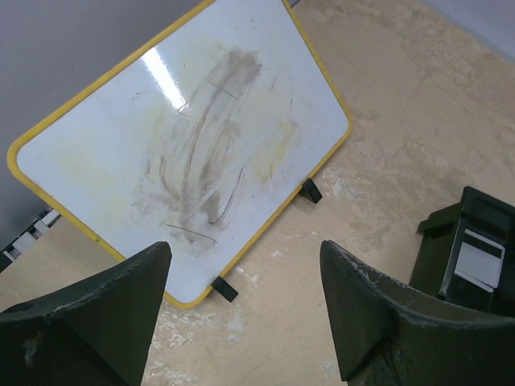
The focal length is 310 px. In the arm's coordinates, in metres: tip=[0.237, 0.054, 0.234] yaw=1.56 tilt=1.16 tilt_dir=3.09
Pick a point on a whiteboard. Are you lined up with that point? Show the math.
Whiteboard: pixel (187, 148)
Going straight down, the gripper lands at: (235, 279)
Offset right in the image ≈ -0.049 m
Offset up in the image ≈ 0.113 m
Image right, in the arm's axes = (cos(yaw), sin(yaw)) = (cos(1.56), sin(1.56)) = (0.011, 1.000)
Image up, in the arm's axes = (-sin(yaw), cos(yaw)) = (-1.000, 0.011)
Move = offset right × image right + offset up × image up = -0.049 × (0.011, 1.000) + 0.113 × (-1.000, 0.011) = (-0.114, -0.048) m
Target = tip + move = (0.237, 0.054) + (-0.114, -0.048) = (0.123, 0.006) m
Distance to move = √((-0.114)² + (-0.048)²) = 0.124 m
Lined up (within 0.02 m)? 0.124 ≥ 0.02, so no
